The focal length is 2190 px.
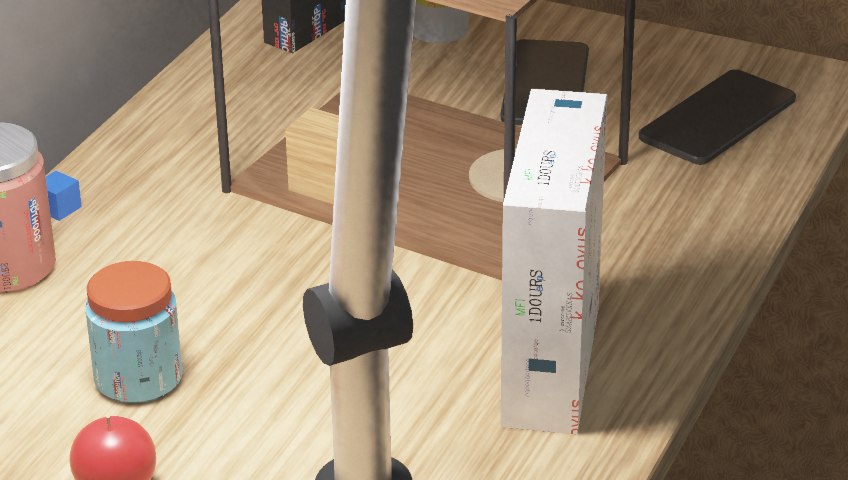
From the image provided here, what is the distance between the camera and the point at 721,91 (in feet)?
6.811

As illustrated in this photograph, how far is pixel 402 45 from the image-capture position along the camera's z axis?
1.308 m

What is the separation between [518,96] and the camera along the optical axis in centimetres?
207.2

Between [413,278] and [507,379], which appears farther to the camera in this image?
[413,278]

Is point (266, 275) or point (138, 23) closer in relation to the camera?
point (266, 275)

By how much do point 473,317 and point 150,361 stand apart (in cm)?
27.7

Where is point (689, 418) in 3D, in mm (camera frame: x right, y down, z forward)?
(206, 139, 1701)

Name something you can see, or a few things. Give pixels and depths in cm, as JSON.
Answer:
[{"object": "cube", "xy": [62, 195], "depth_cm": 191.1}, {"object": "box", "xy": [552, 260], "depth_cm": 158.1}]

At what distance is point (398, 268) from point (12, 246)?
32.2 centimetres

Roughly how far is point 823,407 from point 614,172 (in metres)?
0.663

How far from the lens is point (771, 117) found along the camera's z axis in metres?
2.046

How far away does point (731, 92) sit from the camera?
2074mm

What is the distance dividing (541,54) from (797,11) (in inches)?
11.94

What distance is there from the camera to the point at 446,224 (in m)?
1.898

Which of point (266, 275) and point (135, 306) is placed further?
point (266, 275)

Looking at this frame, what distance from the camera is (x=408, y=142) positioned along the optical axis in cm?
201.1

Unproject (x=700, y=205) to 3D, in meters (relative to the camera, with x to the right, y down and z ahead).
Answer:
(0.244, -0.030, 1.929)

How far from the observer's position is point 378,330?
1.472m
